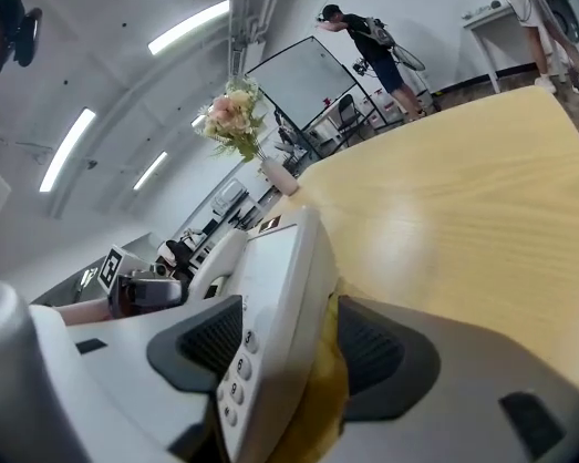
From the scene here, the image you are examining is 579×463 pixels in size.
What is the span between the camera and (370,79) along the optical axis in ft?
6.51

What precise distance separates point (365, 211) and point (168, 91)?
183.56 inches

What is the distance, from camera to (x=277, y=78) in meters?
1.45

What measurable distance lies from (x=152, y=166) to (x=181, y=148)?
1.57 meters

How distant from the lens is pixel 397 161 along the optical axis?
198 mm

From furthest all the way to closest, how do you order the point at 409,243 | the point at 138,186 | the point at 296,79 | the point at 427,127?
1. the point at 138,186
2. the point at 296,79
3. the point at 427,127
4. the point at 409,243

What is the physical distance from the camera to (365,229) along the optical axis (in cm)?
17.1

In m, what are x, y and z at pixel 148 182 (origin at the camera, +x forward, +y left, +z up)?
(4.361, 4.624, 1.539)

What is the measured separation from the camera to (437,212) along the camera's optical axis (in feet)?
0.38

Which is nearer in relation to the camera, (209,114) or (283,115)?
(209,114)

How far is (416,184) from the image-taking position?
0.15 meters

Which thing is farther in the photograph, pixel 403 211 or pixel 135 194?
pixel 135 194

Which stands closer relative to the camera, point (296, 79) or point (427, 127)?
point (427, 127)

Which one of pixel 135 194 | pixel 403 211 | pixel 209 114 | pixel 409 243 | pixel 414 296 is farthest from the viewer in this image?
pixel 135 194

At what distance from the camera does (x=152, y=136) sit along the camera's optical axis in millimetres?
3260

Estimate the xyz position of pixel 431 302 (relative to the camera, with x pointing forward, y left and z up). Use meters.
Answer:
(0.086, -0.091, -0.048)

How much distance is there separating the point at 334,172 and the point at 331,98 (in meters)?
2.06

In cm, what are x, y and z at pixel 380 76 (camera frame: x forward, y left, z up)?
(131.1, -105.0, 171.6)

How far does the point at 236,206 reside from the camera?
2036 millimetres

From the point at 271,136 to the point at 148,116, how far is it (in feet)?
13.19

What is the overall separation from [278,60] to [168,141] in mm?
4601

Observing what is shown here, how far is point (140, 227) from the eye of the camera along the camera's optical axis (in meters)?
4.39

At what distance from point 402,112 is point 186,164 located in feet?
19.41
